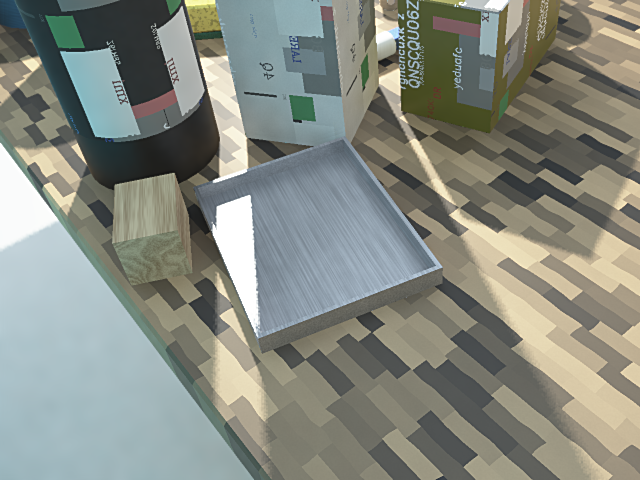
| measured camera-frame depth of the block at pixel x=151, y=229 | 14.3 in. |
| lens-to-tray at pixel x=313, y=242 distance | 15.2 in. |
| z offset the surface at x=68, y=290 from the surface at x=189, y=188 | 36.1 in. |
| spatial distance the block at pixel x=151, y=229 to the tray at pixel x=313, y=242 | 3.4 in. |
